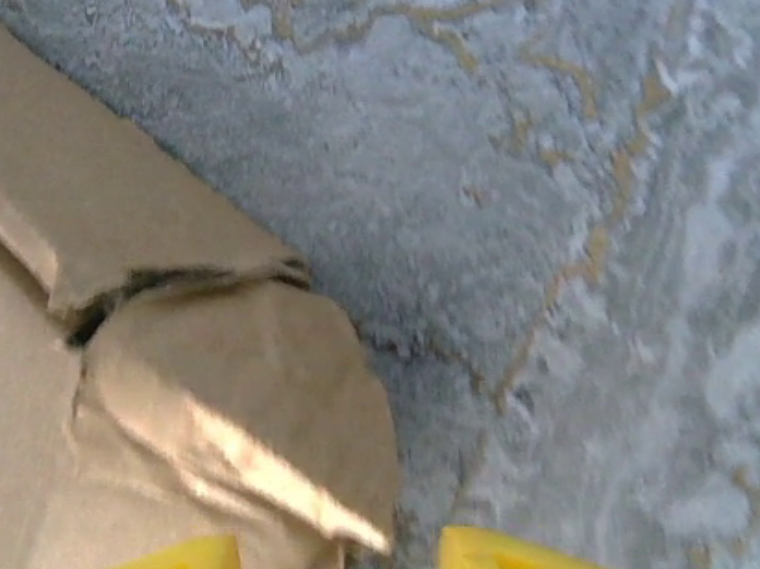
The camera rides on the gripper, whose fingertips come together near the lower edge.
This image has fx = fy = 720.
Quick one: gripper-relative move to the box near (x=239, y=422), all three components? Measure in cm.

left 1.4, then up 1.3, then forward 1.3

